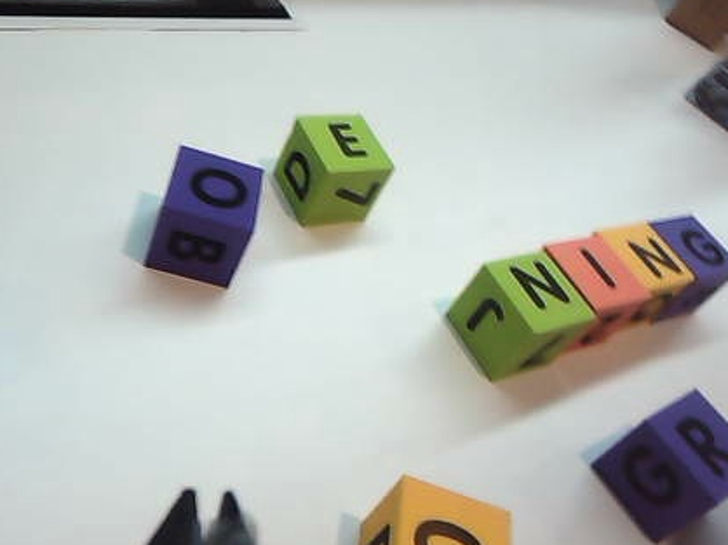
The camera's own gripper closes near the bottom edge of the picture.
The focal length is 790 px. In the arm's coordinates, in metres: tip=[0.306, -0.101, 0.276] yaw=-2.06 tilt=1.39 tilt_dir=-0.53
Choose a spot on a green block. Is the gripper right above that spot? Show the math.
Green block: at (331, 173)
Where the gripper would land: below the picture
Gap right in the picture ≈ 0.082 m
Gap up in the picture ≈ 0.328 m
Picture right, in the arm's axes = (cos(yaw), sin(yaw)) = (cos(-2.06), sin(-2.06)) = (-0.470, -0.883)
Picture up, in the arm's axes = (-sin(yaw), cos(yaw)) = (0.883, -0.470)
Move = gap right × picture right + gap up × picture up = 0.082 × (-0.470, -0.883) + 0.328 × (0.883, -0.470) = (0.251, -0.227) m
Goal = tip + move = (0.306, -0.101) + (0.251, -0.227) = (0.557, -0.328) m
Distance to move = √(0.251² + (-0.227)²) = 0.338 m
Lined up (within 0.02 m)? 0.338 ≥ 0.02, so no
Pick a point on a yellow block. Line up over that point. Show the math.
Yellow block: at (436, 544)
Where the gripper would land: below the picture
Gap right in the picture ≈ 0.122 m
Gap up in the picture ≈ 0.113 m
Picture right, in the arm's axes = (cos(yaw), sin(yaw)) = (cos(-2.06), sin(-2.06)) = (-0.470, -0.883)
Picture up, in the arm's axes = (-sin(yaw), cos(yaw)) = (0.883, -0.470)
Move = gap right × picture right + gap up × picture up = 0.122 × (-0.470, -0.883) + 0.113 × (0.883, -0.470) = (0.042, -0.161) m
Goal = tip + move = (0.306, -0.101) + (0.042, -0.161) = (0.348, -0.262) m
Distance to move = √(0.042² + (-0.161)²) = 0.166 m
Lined up to begin with (within 0.02 m)? 0.166 ≥ 0.02, so no
